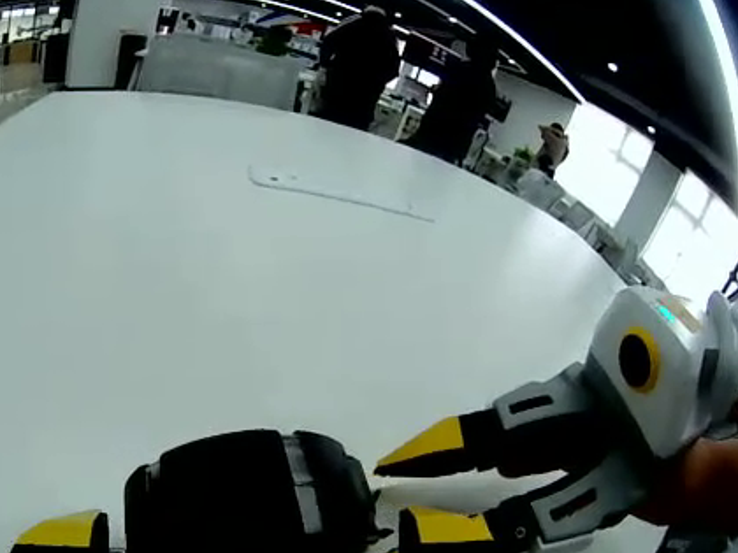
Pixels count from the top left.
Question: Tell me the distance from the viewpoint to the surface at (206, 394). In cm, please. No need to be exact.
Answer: 19 centimeters.

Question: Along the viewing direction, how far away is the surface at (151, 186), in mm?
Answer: 352 millimeters.

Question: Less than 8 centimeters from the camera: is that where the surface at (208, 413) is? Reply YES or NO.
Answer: NO.

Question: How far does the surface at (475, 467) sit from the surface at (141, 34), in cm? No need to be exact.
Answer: 616 centimeters.

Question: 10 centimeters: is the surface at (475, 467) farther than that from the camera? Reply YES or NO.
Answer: YES.

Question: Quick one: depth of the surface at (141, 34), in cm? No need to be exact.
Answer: 390 centimeters.

